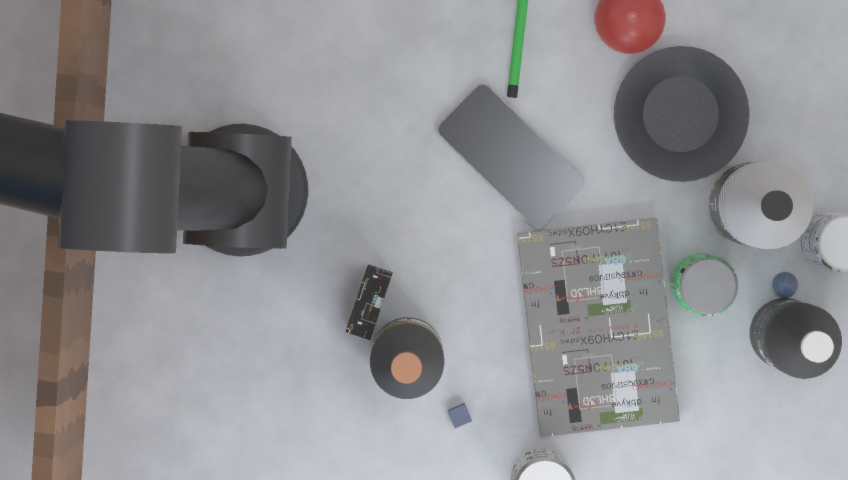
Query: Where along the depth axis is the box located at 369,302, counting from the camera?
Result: 3.47 meters
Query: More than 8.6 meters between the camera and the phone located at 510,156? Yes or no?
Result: no
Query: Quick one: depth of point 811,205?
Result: 3.32 meters
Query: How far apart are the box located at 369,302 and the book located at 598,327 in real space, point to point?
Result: 0.25 meters
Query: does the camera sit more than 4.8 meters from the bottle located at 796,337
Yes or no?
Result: no
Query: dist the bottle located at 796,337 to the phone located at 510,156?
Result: 0.41 meters
